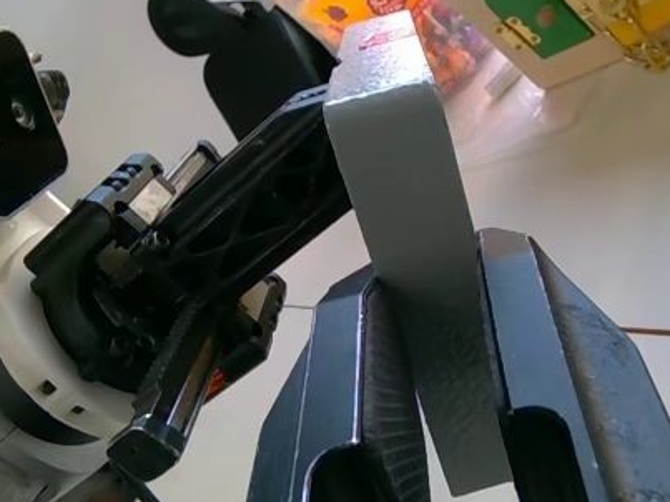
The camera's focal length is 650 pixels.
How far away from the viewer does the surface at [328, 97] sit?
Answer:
8.7 cm
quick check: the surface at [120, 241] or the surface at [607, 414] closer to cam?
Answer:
The surface at [607, 414]
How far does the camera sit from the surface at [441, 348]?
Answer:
9.1 cm
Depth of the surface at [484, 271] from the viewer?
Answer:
8.3 cm
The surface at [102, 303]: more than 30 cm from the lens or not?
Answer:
No
